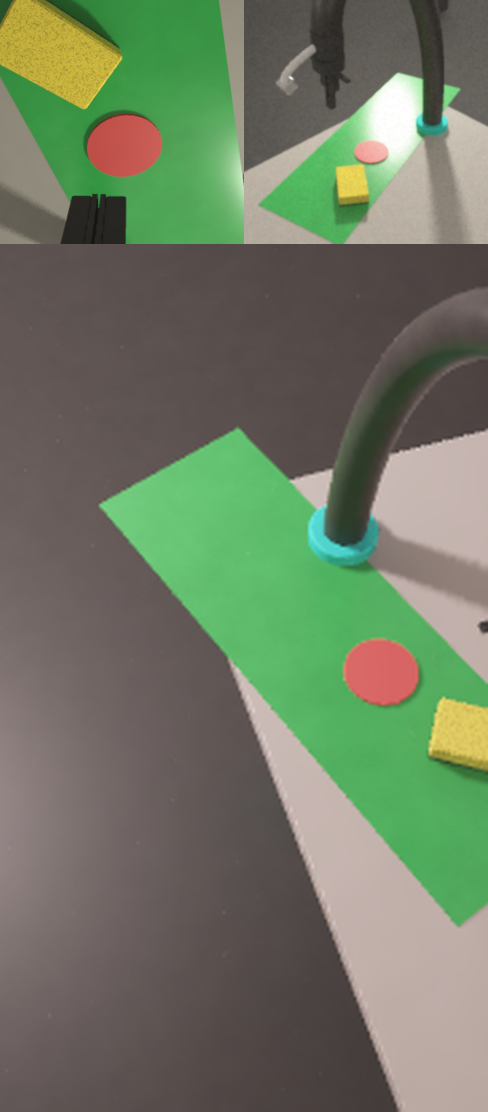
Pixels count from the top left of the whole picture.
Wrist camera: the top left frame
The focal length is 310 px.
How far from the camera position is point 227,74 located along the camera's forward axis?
333mm

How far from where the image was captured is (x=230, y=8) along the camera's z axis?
0.972 feet

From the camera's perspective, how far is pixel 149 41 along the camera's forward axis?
0.306 meters

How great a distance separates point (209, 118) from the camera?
36.1 centimetres

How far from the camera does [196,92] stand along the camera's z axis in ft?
1.120

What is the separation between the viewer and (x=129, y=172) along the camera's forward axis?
38.8cm

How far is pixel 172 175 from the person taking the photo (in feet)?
1.321

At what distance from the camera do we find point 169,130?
36.5 centimetres
